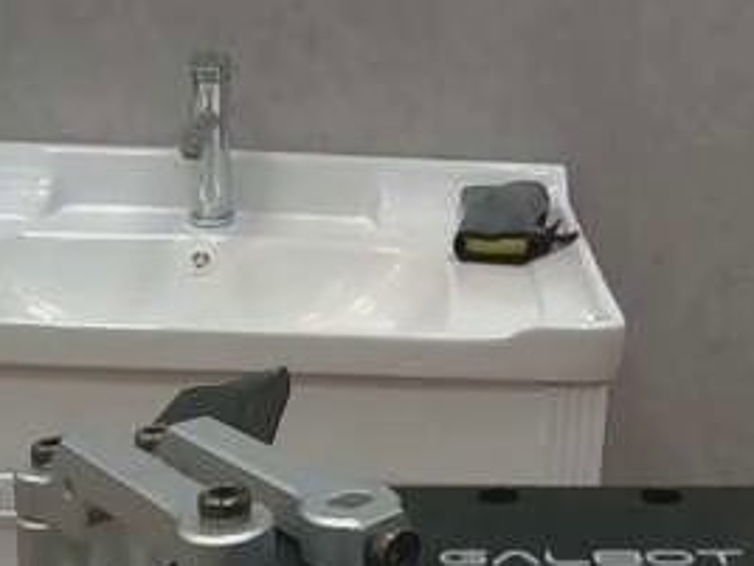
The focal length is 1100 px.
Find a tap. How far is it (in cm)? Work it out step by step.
Pixel: (215, 71)
Edge pixels: (205, 52), (209, 226)
Apparent span = sqrt((209 - 205)^2 + (226 - 52)^2) = 174 px
Physical span: about 19.8 cm
Depth = focal length * physical span / apparent span = 1100 * 19.8 / 174 = 125.2 cm
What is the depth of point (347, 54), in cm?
127.3
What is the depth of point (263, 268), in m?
1.19
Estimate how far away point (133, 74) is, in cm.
126.3
